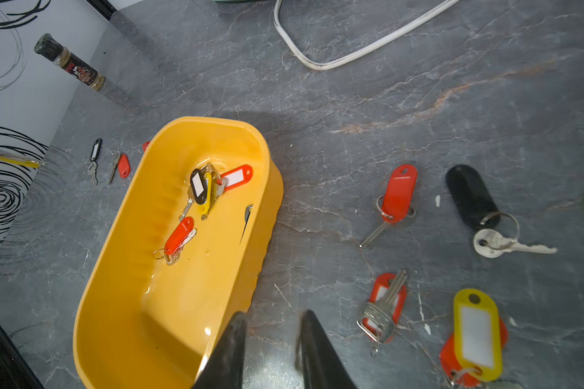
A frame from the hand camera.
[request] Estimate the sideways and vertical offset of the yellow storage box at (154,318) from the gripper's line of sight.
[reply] 5.5 inches to the left, 6.0 inches down
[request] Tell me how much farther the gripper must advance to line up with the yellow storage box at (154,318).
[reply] 4.1 inches
